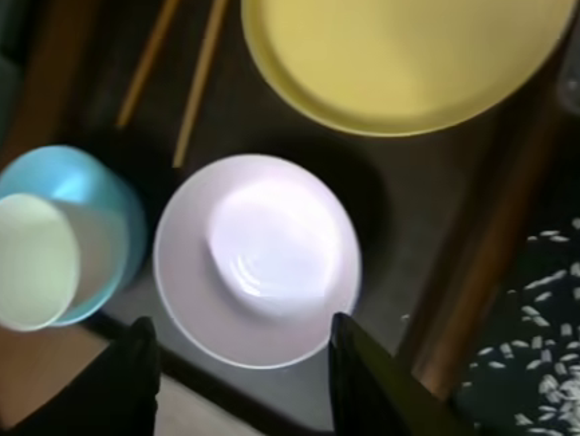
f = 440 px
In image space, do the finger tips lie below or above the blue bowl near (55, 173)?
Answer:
below
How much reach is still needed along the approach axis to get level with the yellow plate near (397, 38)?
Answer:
8.4in
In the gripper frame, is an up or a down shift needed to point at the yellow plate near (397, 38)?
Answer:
up
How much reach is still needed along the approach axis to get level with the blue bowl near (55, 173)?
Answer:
8.6in
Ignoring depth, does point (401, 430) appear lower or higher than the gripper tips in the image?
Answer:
lower
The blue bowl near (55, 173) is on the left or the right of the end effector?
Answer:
left
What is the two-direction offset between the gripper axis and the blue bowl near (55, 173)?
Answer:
5.2in left, 1.8in down
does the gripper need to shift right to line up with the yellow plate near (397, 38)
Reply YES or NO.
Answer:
YES
